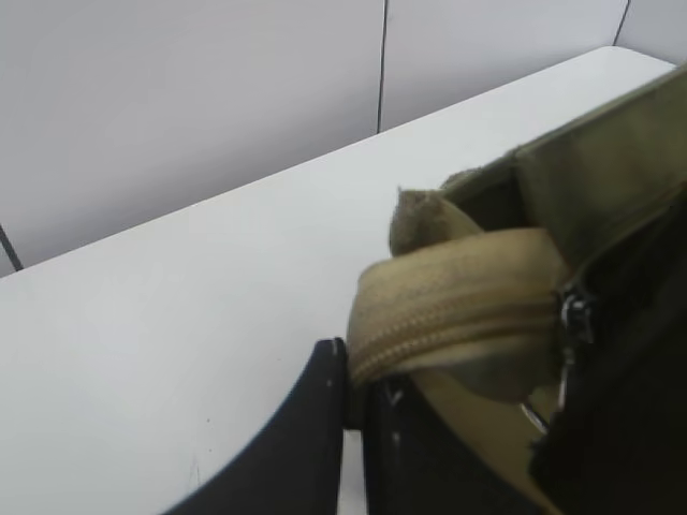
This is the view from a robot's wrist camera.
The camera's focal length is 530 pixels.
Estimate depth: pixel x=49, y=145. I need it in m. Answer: 0.387 meters
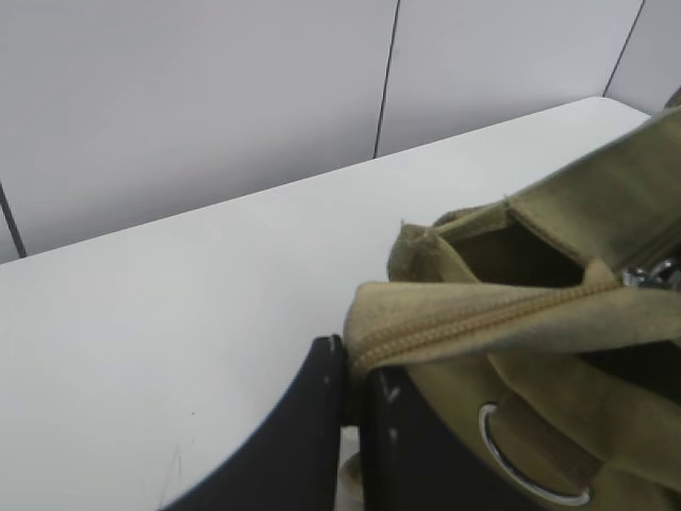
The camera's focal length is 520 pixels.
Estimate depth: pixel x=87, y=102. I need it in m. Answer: 0.390 meters
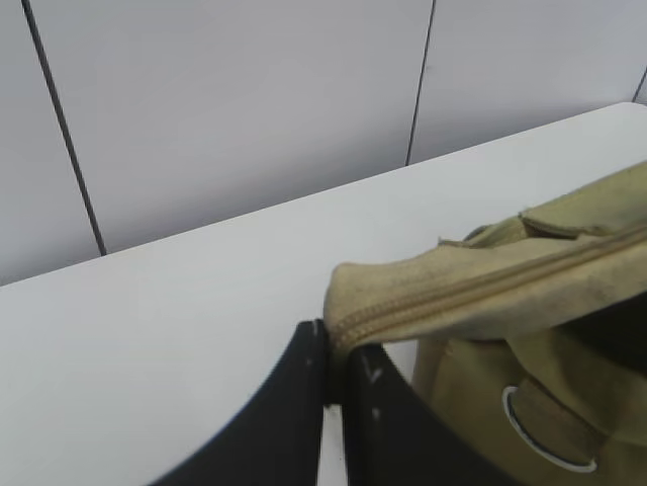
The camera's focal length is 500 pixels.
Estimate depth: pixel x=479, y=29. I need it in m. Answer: 0.561 meters
